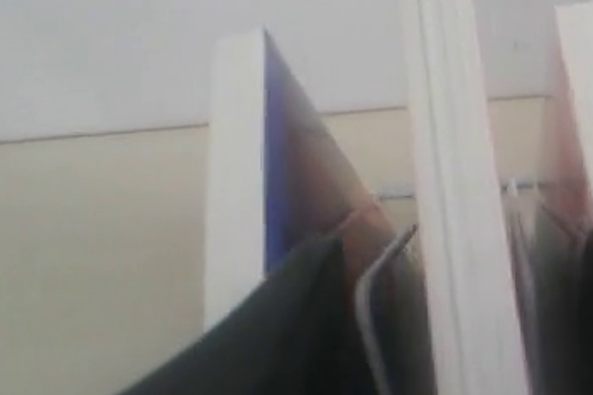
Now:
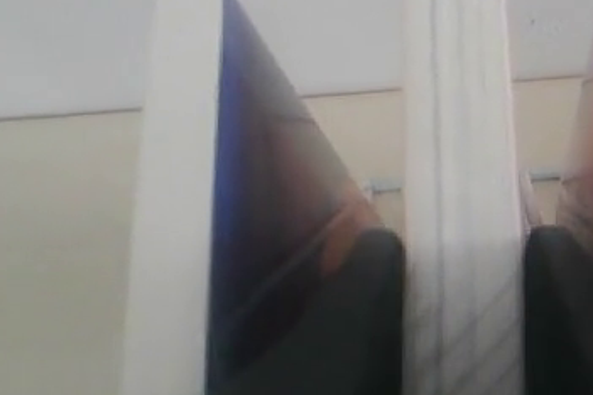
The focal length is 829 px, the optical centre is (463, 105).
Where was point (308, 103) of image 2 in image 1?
[326, 121]
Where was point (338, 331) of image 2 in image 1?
on the gripper
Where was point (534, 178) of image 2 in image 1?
[518, 184]
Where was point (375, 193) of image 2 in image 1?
[380, 199]
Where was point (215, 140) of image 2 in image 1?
[262, 149]
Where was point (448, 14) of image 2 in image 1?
[430, 54]
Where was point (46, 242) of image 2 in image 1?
[92, 246]
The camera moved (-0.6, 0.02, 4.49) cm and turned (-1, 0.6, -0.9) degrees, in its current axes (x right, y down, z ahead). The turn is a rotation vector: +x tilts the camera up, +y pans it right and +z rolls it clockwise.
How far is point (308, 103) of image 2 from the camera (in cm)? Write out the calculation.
In image 1: (326, 121)
Lens distortion: small
With the camera's turn undone = (326, 121) rotated by (1, -0.6, 0.9) degrees = (317, 104)
Shift in x = 317 − 308 = 9 px, too small to triangulate
Depth ≈ 37.7 cm
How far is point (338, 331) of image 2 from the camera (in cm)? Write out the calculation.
In image 1: it moves with the camera, so can't triangulate
Depth ≈ 8.6 cm
